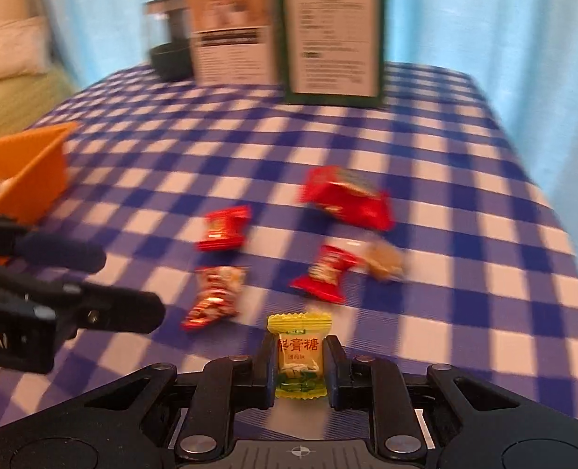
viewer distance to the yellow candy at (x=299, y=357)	13.0 cm
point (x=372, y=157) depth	30.8 cm
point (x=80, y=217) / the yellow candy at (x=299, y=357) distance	26.4 cm
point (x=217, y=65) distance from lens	48.9 cm
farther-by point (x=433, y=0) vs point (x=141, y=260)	24.1 cm
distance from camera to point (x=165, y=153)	35.1 cm
